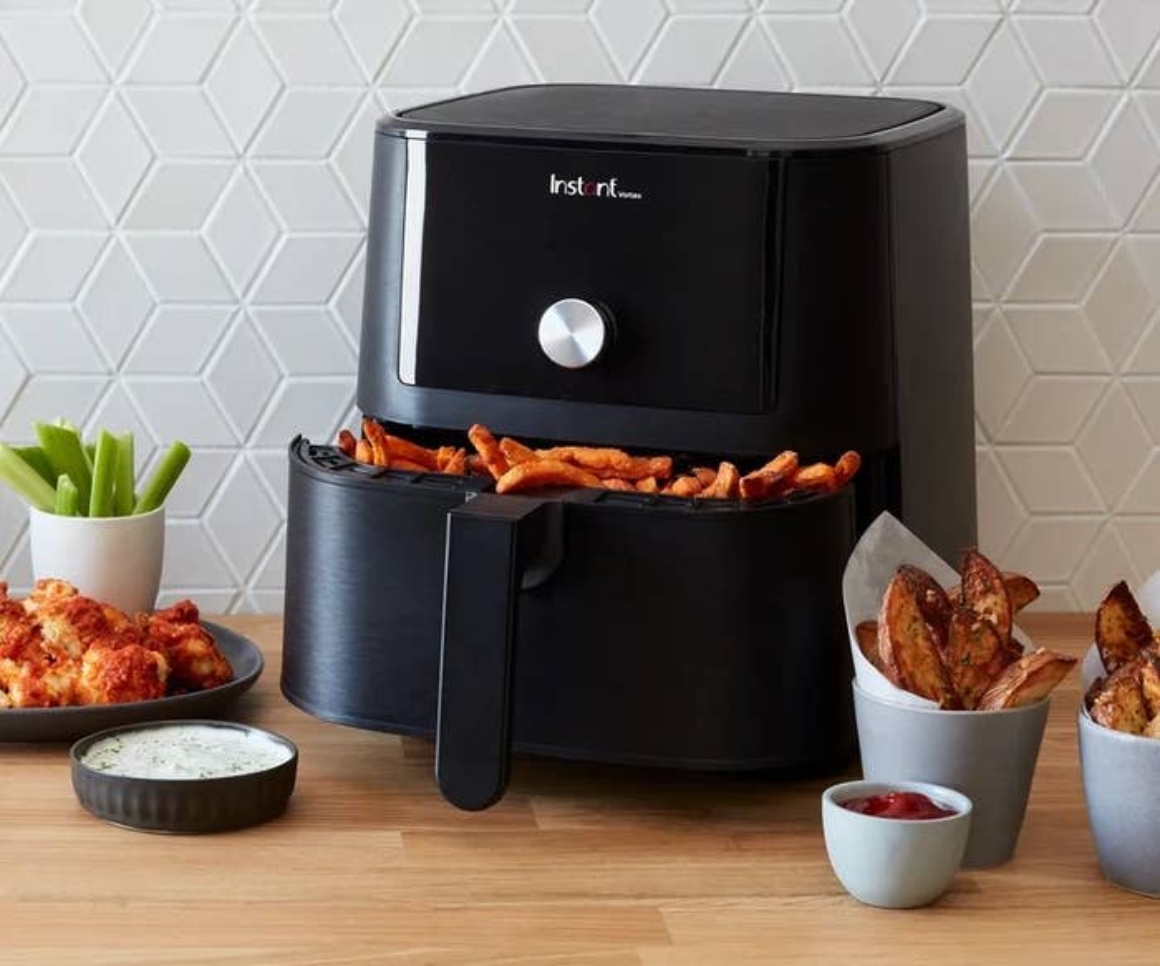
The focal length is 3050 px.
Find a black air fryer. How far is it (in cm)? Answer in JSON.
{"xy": [640, 358], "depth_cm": 140.6}
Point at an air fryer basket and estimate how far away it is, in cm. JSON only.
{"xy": [565, 623], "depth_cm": 133.4}
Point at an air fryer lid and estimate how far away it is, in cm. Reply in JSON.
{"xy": [662, 115], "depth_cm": 145.0}
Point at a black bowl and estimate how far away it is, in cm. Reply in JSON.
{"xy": [184, 792], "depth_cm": 131.7}
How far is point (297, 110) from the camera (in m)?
1.670
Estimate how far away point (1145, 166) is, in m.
1.688
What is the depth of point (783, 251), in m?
1.382
